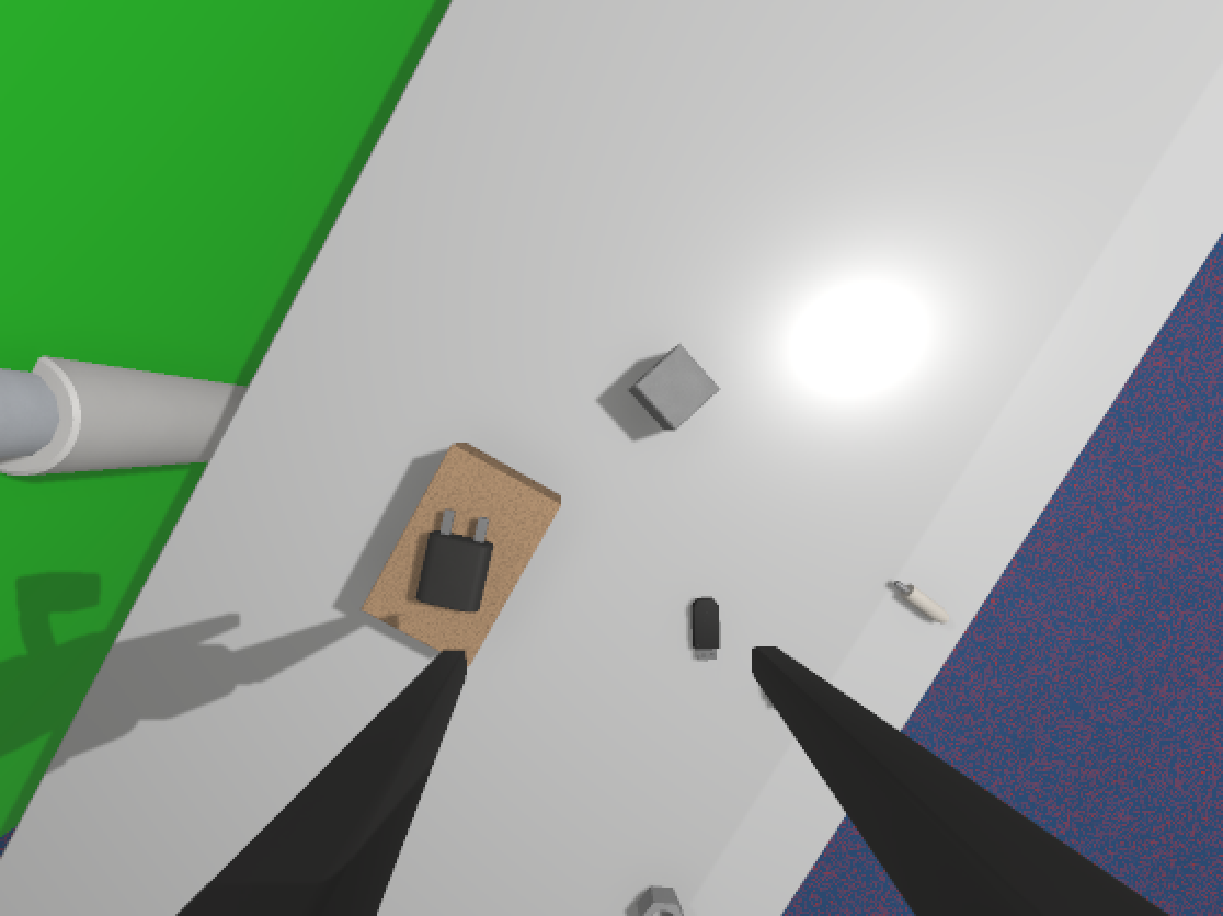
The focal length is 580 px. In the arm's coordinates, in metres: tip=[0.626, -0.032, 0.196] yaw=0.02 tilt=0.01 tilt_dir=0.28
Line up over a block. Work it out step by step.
Block: at (673, 388)
Spot straight below the gripper: (578, 513)
Offset right in the picture ≈ 0.064 m
Offset up in the picture ≈ 0.089 m
Picture right, in the arm's axes = (cos(yaw), sin(yaw)) = (cos(0.02), sin(0.02)) = (1.000, 0.020)
Picture up, in the arm's axes = (-sin(yaw), cos(yaw)) = (-0.020, 1.000)
Move = offset right * picture right + offset up * picture up = 0.064 * (1.000, 0.020) + 0.089 * (-0.020, 1.000) = (0.062, 0.090) m
Target = tip + move = (0.626, -0.032) + (0.062, 0.090) = (0.688, 0.058) m
Length of the move = sqrt(0.062^2 + 0.090^2) = 0.109 m
Lined up already (within 0.02 m)? 0.109 >= 0.02, so no
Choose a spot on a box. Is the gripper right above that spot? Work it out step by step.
Box: at (507, 535)
Spot straight below the gripper: (578, 513)
Offset right in the picture ≈ -0.048 m
Offset up in the picture ≈ -0.006 m
Picture right, in the arm's axes = (cos(yaw), sin(yaw)) = (cos(0.02), sin(0.02)) = (1.000, 0.020)
Picture up, in the arm's axes = (-sin(yaw), cos(yaw)) = (-0.020, 1.000)
Move = offset right * picture right + offset up * picture up = -0.048 * (1.000, 0.020) + (-0.006) * (-0.020, 1.000) = (-0.048, -0.007) m
Target = tip + move = (0.626, -0.032) + (-0.048, -0.007) = (0.578, -0.039) m
Length of the move = sqrt((-0.048)^2 + (-0.007)^2) = 0.049 m
Lined up (within 0.02 m)? 0.049 >= 0.02, so no
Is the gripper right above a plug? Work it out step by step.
Plug: at (454, 566)
Spot straight below the gripper: (578, 513)
Offset right in the picture ≈ -0.079 m
Offset up in the picture ≈ -0.021 m
Picture right, in the arm's axes = (cos(yaw), sin(yaw)) = (cos(0.02), sin(0.02)) = (1.000, 0.020)
Picture up, in the arm's axes = (-sin(yaw), cos(yaw)) = (-0.020, 1.000)
Move = offset right * picture right + offset up * picture up = -0.079 * (1.000, 0.020) + (-0.021) * (-0.020, 1.000) = (-0.079, -0.023) m
Target = tip + move = (0.626, -0.032) + (-0.079, -0.023) = (0.547, -0.055) m
Length of the move = sqrt((-0.079)^2 + (-0.023)^2) = 0.082 m
Lined up (within 0.02 m)? 0.082 >= 0.02, so no
